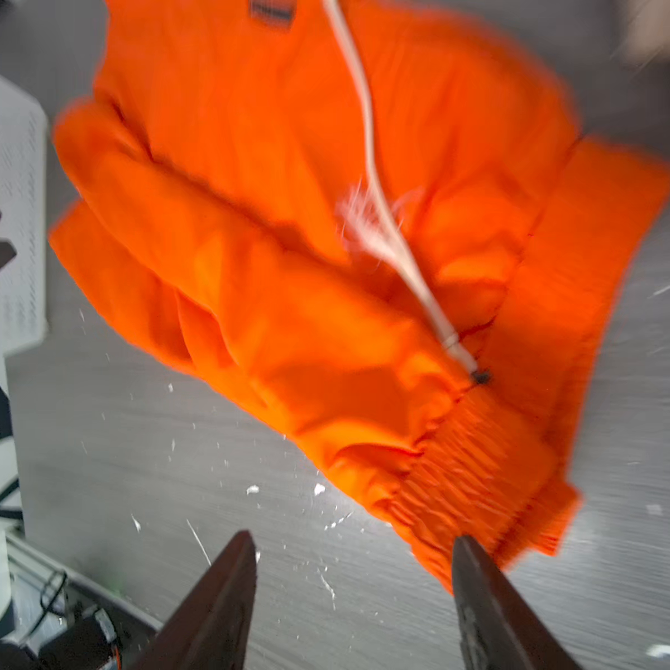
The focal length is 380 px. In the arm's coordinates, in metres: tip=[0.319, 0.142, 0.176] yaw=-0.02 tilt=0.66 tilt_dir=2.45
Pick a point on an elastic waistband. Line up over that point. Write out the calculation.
Elastic waistband: at (474, 464)
Going straight down, the gripper lands at: (453, 441)
Offset right in the image ≈ 0.009 m
Offset up in the image ≈ -0.009 m
Image right, in the arm's axes = (cos(yaw), sin(yaw)) = (cos(-0.02), sin(-0.02)) = (1.000, -0.020)
Image up, in the arm's axes = (-sin(yaw), cos(yaw)) = (0.020, 1.000)
Move = offset right × image right + offset up × image up = 0.009 × (1.000, -0.020) + (-0.009) × (0.020, 1.000) = (0.009, -0.009) m
New position = tip + move = (0.319, 0.142) + (0.009, -0.009) = (0.328, 0.133) m
Distance to move = √(0.009² + (-0.009)²) = 0.013 m
Already lined up (within 0.02 m)? 0.013 < 0.02, so yes
